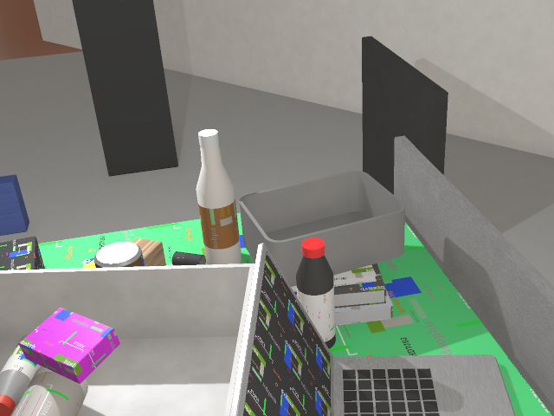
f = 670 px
1. The bottle @ (216, 204) is how far from the camera (inches)?
41.2 in
2. What is the distance between the camera and the battery @ (188, 259) (inches)?
43.2 in
3. Determine whether the bin @ (325, 212) is located at a distance greater than 100 in from the camera. Reply YES or NO.
NO
4. The spot at pixel (469, 360) or the spot at pixel (88, 196), which one's closer?
The spot at pixel (469, 360)
5. Is it the case that the spot at pixel (269, 165) is closer to the camera than the spot at pixel (151, 389)? Reply YES or NO.
NO
6. quick q: the spot at pixel (366, 165) under 54 in from the cam? Reply YES or NO.
NO
7. Can you tell how far the spot at pixel (439, 181) is from the camera (inches)?
43.3 in
